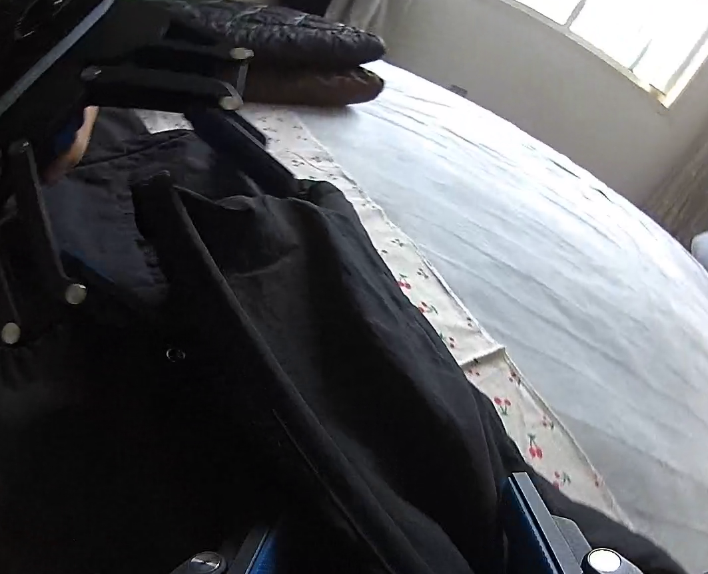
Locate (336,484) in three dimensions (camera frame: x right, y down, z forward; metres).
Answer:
(-0.005, 0.049, 0.095)

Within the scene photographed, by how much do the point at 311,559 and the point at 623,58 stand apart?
8.558 feet

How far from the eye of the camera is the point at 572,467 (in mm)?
237

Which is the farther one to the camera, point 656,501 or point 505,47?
point 505,47

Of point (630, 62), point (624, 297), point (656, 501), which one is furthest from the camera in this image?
point (630, 62)

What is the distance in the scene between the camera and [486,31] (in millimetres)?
1840

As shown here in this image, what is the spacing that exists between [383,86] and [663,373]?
22.36 inches

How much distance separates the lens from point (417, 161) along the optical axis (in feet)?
1.802

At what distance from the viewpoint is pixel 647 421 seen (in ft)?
1.010

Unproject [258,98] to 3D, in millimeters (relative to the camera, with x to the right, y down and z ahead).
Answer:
(-138, -270, 526)

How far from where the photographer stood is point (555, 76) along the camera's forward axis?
1851mm

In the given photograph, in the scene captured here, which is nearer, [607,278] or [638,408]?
[638,408]

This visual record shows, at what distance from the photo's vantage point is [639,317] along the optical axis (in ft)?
1.551

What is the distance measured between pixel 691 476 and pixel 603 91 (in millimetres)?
2237

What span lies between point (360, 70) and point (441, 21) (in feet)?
5.802

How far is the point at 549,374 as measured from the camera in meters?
0.304

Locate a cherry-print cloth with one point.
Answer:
(498, 388)

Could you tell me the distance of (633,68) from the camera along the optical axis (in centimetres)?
170.1
